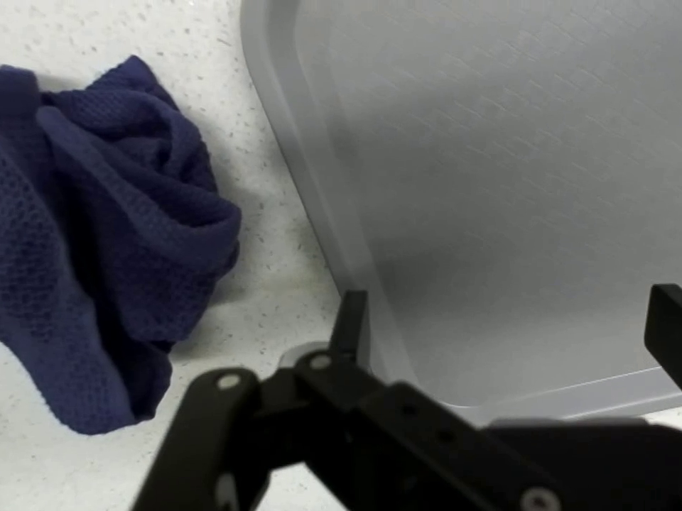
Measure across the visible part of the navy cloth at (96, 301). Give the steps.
Physical size ≈ 15.9 cm
Edges: (96, 81), (96, 433)
Size in the image = 433 - 81 = 352 px
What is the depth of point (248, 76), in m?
0.25
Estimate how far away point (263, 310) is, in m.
0.30
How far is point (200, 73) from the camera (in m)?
0.25
